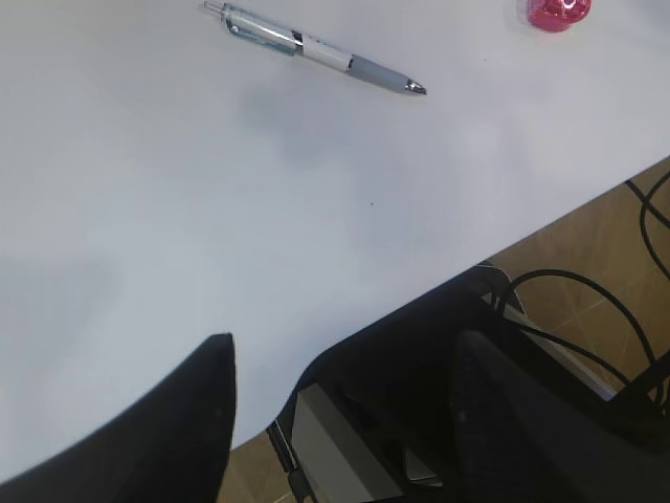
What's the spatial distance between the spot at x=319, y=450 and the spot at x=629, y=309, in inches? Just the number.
35.0

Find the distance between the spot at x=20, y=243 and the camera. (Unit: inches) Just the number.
11.6

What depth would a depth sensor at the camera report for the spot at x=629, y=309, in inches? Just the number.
50.6

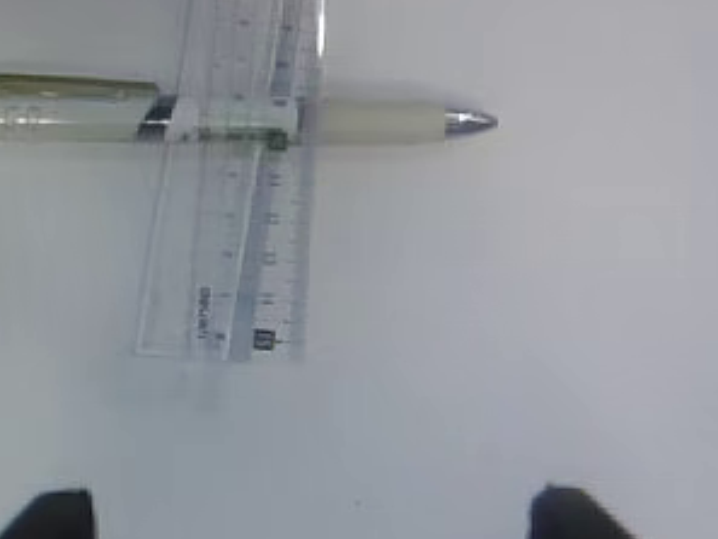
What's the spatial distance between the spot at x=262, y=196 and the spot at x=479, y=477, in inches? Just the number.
3.7

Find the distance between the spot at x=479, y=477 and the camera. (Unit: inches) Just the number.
12.5

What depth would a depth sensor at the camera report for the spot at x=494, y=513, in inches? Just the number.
12.6

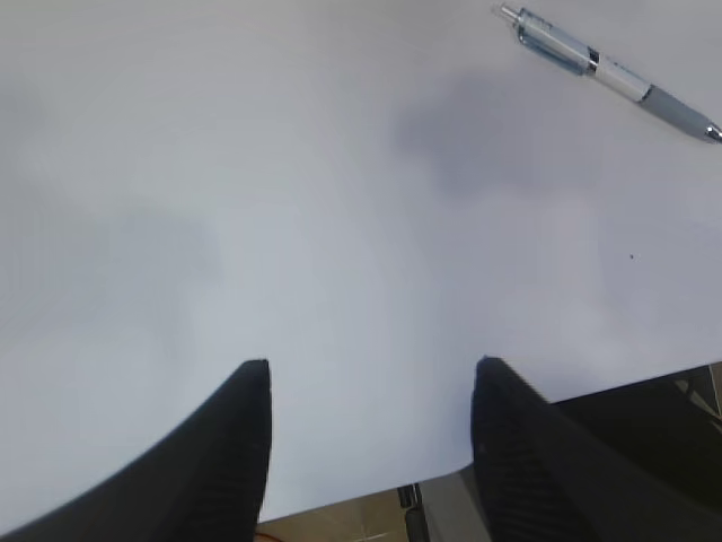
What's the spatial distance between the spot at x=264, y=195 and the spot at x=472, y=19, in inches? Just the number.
6.2

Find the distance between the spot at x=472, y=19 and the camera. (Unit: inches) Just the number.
12.7

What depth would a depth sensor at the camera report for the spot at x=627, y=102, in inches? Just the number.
12.7

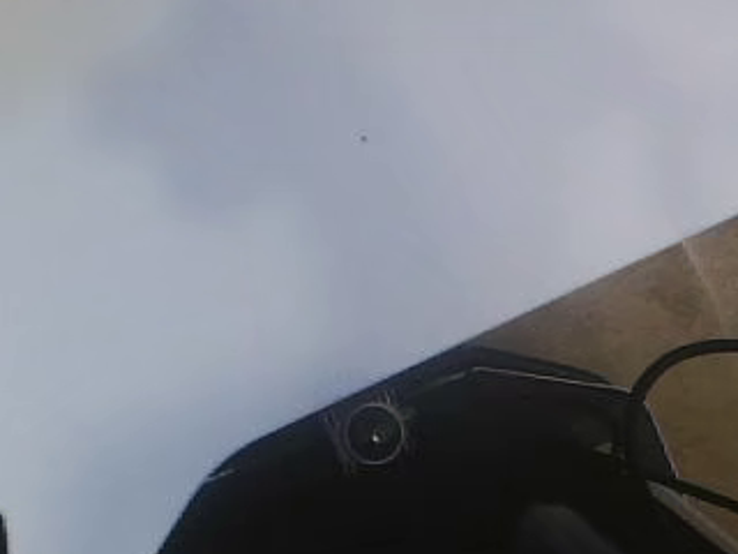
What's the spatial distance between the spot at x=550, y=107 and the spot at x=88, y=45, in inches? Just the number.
5.8

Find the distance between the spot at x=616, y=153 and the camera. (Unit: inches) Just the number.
14.9

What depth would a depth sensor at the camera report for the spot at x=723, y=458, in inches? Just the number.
49.6

